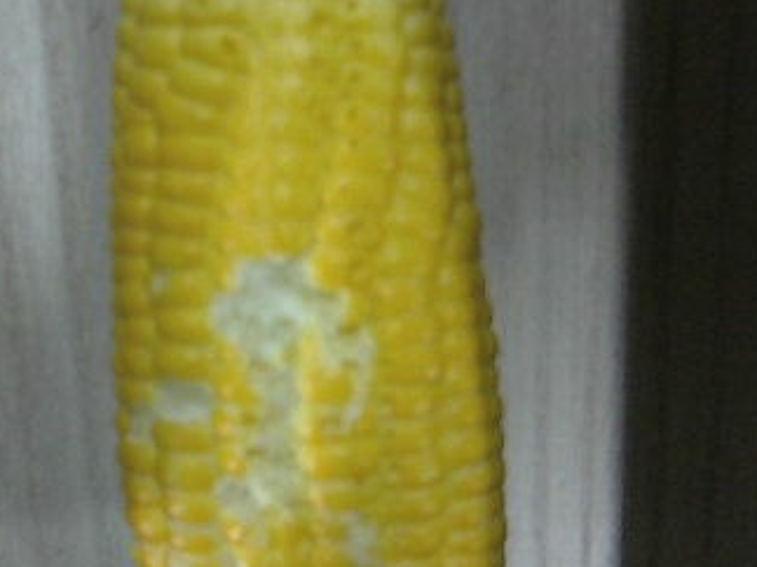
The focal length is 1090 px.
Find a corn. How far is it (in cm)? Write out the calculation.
Pixel: (308, 392)
Edge pixels: (114, 249), (477, 234)
Size in the image = √((477 - 114)² + (249 - 234)²) = 363 px
Actual size ≈ 4.1 cm
Distance = focal length · actual size / size in the image = 1090 · 4.1 / 363 = 12.3 cm
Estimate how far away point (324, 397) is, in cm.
11.7
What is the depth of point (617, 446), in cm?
21.0
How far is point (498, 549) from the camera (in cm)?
13.0
